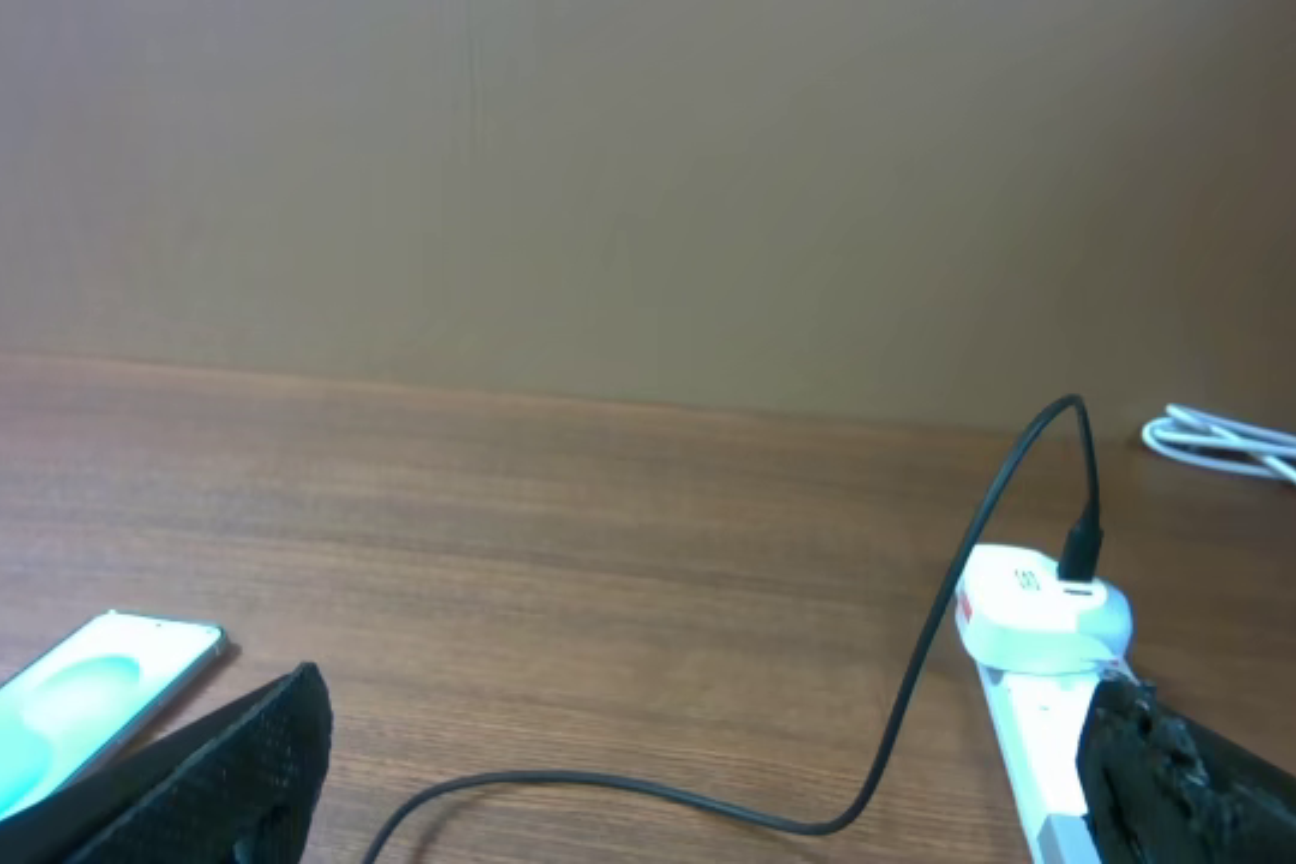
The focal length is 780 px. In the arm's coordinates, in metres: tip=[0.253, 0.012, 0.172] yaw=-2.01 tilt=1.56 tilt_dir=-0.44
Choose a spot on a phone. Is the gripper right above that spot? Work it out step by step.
Phone: at (78, 704)
Going straight down, the gripper lands: below the picture
Offset right in the picture ≈ -0.250 m
Offset up in the picture ≈ 0.165 m
Picture right, in the arm's axes = (cos(yaw), sin(yaw)) = (cos(-2.01), sin(-2.01)) = (-0.425, -0.905)
Picture up, in the arm's axes = (-sin(yaw), cos(yaw)) = (0.905, -0.425)
Move = offset right × picture right + offset up × picture up = -0.250 × (-0.425, -0.905) + 0.165 × (0.905, -0.425) = (0.256, 0.156) m
Target = tip + move = (0.253, 0.012) + (0.256, 0.156) = (0.509, 0.168) m
Distance to move = √(0.256² + 0.156²) = 0.300 m
Lined up (within 0.02 m)? 0.300 ≥ 0.02, so no
